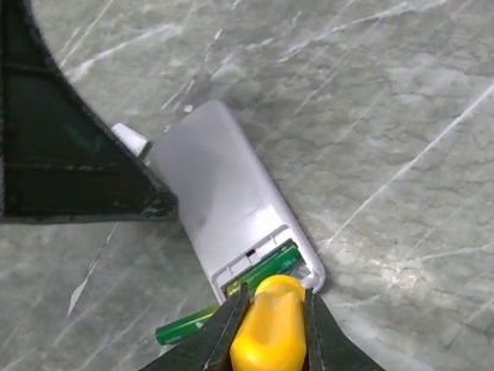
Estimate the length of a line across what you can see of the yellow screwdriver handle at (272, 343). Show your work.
Real size: about 1.6 cm
Opposite edges: (232, 343), (305, 343)
Apparent size = 305 - 232 = 73 px
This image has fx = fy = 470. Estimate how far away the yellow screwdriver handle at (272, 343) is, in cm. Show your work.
Distance = focal length * real size / apparent size = 470 * 1.6 / 73 = 10.3 cm
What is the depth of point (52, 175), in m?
0.203
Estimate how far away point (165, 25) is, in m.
0.341
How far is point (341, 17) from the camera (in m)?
0.279
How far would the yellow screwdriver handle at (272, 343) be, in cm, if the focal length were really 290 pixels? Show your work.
Distance = focal length * real size / apparent size = 290 * 1.6 / 73 = 6.4 cm
